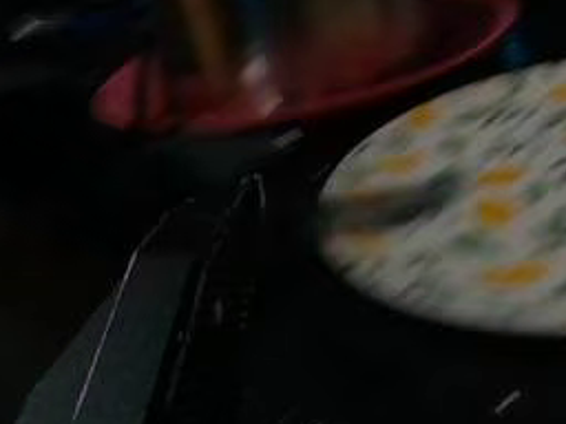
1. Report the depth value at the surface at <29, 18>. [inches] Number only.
9.7
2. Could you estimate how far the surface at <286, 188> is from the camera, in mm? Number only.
340
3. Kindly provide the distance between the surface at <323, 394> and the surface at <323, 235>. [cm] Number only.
7.2
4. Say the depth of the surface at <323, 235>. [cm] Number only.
28.8
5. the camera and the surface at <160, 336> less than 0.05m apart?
No.
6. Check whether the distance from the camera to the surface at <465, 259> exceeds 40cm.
No.
